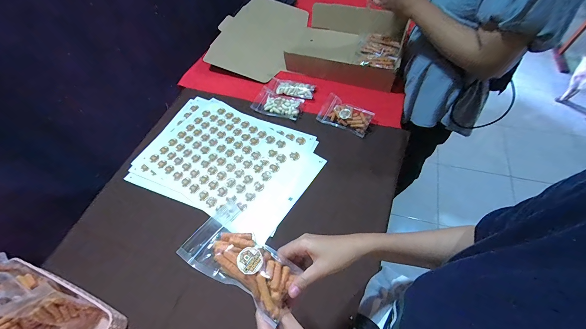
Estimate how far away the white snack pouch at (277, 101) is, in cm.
86.4
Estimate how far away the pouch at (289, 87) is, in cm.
87.4
